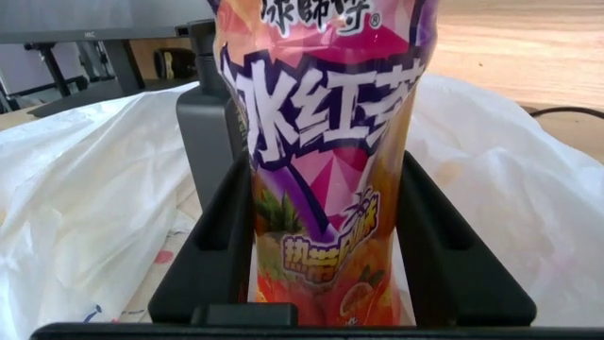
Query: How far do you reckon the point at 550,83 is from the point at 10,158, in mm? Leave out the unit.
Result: 524
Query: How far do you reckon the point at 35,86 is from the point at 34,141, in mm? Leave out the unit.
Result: 1029
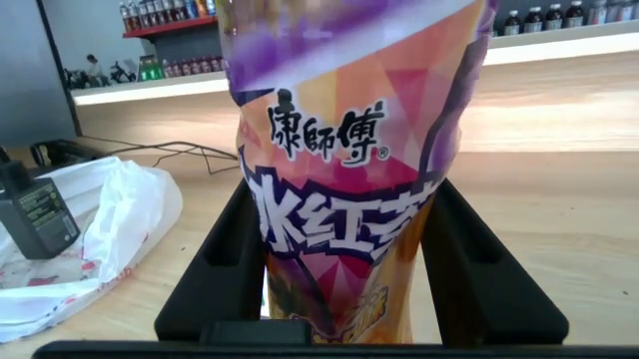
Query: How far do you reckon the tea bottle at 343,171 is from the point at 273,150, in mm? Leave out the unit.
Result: 17
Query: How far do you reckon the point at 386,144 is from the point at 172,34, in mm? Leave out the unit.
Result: 2622
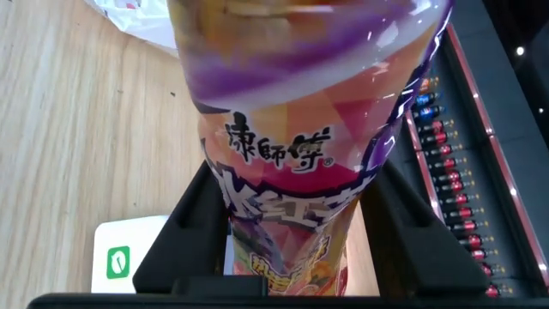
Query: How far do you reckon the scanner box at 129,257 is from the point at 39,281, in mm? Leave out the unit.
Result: 46
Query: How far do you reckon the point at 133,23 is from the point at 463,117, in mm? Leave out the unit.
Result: 2544
